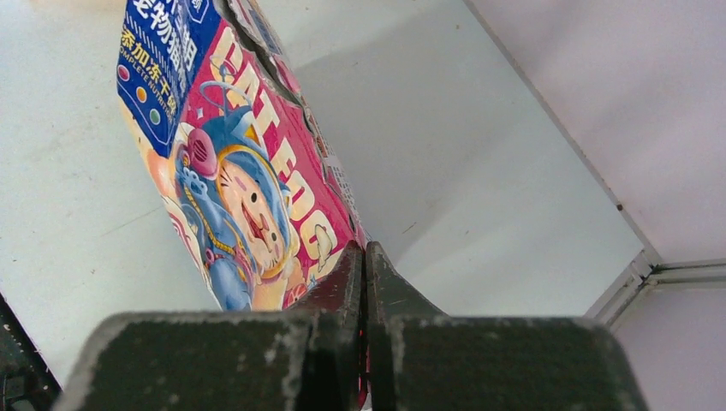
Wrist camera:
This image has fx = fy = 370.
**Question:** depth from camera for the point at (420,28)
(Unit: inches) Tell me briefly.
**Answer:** The estimated depth of the point at (420,28) from the camera is 22.2 in.

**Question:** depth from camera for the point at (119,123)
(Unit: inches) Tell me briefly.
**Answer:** The estimated depth of the point at (119,123) from the camera is 16.3 in.

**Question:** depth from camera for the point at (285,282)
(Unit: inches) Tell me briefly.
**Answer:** The estimated depth of the point at (285,282) from the camera is 7.9 in.

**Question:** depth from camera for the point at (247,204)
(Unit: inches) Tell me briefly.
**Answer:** The estimated depth of the point at (247,204) from the camera is 8.3 in.

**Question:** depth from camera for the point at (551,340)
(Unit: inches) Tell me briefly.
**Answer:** The estimated depth of the point at (551,340) from the camera is 1.3 in.

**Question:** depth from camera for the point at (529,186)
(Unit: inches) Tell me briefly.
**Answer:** The estimated depth of the point at (529,186) from the camera is 21.6 in.

